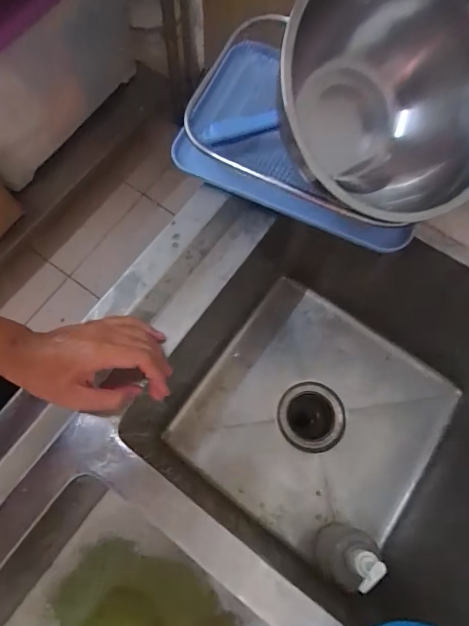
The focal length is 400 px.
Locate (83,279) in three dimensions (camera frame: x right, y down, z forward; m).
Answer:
(-0.529, -0.116, 1.383)

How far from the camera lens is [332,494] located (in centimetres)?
68.1

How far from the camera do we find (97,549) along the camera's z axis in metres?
0.59

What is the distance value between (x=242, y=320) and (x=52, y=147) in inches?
45.56

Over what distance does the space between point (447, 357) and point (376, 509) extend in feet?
1.01

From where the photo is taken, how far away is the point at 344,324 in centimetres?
75.8

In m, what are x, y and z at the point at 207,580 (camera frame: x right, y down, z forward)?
(-0.040, 0.384, 0.576)

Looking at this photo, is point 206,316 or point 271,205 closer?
point 271,205

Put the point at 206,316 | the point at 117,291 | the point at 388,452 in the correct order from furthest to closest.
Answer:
1. the point at 388,452
2. the point at 206,316
3. the point at 117,291

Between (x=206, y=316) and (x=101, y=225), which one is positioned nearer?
(x=206, y=316)

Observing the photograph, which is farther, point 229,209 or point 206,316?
point 206,316

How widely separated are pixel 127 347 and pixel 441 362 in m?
0.64

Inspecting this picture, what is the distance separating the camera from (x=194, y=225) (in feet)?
1.58

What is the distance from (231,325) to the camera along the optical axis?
2.303 ft

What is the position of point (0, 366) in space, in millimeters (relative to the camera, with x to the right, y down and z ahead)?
(-220, 51, 368)

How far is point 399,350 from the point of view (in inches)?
30.40

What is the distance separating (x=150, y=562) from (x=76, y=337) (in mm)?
395

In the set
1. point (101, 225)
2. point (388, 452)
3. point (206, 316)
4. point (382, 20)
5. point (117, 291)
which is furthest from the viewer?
point (101, 225)

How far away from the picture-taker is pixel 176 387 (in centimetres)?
67.0

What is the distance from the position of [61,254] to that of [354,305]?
1.03 meters

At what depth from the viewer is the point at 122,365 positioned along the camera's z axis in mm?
370

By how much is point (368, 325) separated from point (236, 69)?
1.573ft

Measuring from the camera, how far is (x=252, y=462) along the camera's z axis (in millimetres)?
700
